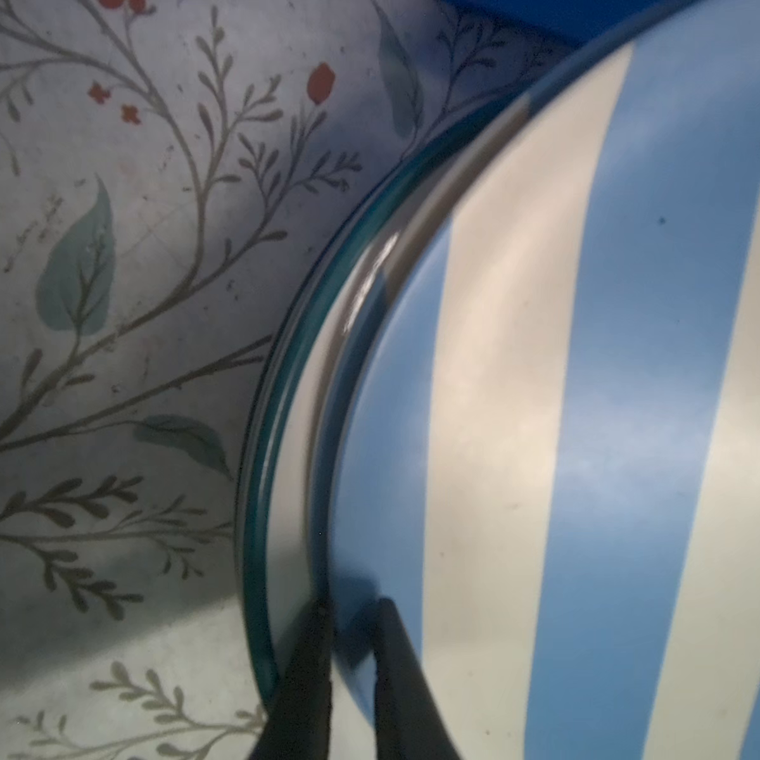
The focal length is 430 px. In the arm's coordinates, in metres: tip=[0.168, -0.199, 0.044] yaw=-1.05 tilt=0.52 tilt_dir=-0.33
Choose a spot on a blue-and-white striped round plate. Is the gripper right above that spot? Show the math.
Blue-and-white striped round plate: at (648, 489)
Going straight down, the gripper lands at: (347, 627)
Gap right in the picture ≈ 0.067 m
Gap up in the picture ≈ 0.026 m
Picture right, in the arm's axes = (cos(yaw), sin(yaw)) = (cos(-1.05), sin(-1.05)) = (0.498, -0.867)
Picture up, in the arm's axes = (-sin(yaw), cos(yaw)) = (0.867, 0.498)
Move = gap right × picture right + gap up × picture up = 0.067 × (0.498, -0.867) + 0.026 × (0.867, 0.498) = (0.056, -0.045) m
Goal = tip + move = (0.168, -0.199) + (0.056, -0.045) = (0.224, -0.244) m
Distance to move = √(0.056² + (-0.045)²) = 0.072 m
Lined up (within 0.02 m)? 0.072 ≥ 0.02, so no
